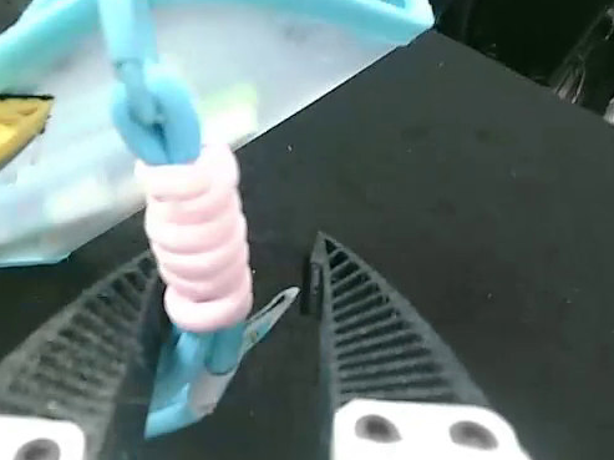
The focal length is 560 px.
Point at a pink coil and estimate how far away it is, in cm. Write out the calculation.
Pixel: (196, 228)
Edge pixels: (186, 164), (212, 329)
Span in the image = √((212 − 186)² + (329 − 164)²) = 167 px
Actual span ≈ 3.3 cm
Distance = focal length × actual span / span in the image = 560 × 3.3 / 167 = 11.1 cm
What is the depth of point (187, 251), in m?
0.111
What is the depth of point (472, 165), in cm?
35.0
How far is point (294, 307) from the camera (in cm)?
27.8
